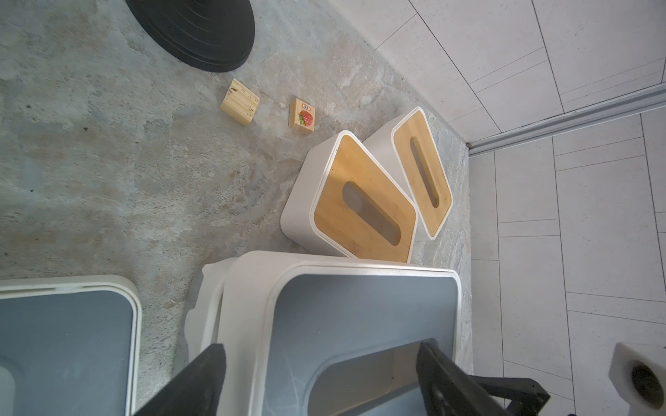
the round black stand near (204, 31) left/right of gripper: left
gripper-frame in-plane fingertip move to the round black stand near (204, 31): 109 millimetres left, then 136 millimetres up
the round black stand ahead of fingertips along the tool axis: 202 millimetres
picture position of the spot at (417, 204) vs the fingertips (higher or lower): higher
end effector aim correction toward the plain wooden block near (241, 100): 81 millimetres left, then 82 millimetres up
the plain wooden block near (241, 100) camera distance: 231 millimetres
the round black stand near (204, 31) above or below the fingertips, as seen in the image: above
